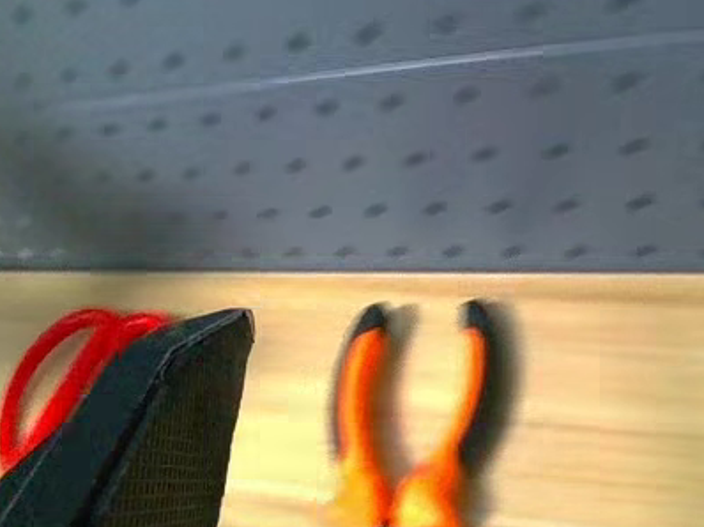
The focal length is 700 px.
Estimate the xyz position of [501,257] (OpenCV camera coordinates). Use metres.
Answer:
(0.059, -0.002, 0.273)

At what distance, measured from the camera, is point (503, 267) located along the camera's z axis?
276mm

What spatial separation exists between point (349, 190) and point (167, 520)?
21.0 cm

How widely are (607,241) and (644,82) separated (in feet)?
0.225

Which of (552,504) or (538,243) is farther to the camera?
(538,243)

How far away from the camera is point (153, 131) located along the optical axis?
0.284m

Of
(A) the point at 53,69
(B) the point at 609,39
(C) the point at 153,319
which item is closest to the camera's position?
(B) the point at 609,39

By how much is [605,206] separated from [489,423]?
8.6 centimetres

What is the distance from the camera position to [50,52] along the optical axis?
0.266 metres

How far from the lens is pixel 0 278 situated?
1.325 ft

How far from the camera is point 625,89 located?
0.204 m

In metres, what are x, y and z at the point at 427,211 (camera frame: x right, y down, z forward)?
(0.029, -0.020, 0.270)

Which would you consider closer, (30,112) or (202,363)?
(202,363)

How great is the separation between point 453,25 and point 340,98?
0.051 meters

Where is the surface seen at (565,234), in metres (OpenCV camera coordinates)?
(0.079, -0.011, 0.255)

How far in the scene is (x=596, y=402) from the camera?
219 mm

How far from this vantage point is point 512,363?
0.240 m

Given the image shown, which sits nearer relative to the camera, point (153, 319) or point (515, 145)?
point (515, 145)

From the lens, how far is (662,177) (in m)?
0.224

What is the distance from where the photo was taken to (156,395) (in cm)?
7.4

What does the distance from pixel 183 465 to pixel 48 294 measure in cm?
33.1

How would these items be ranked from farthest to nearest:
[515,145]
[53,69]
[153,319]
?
[153,319], [53,69], [515,145]

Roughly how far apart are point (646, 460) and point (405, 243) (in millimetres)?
127
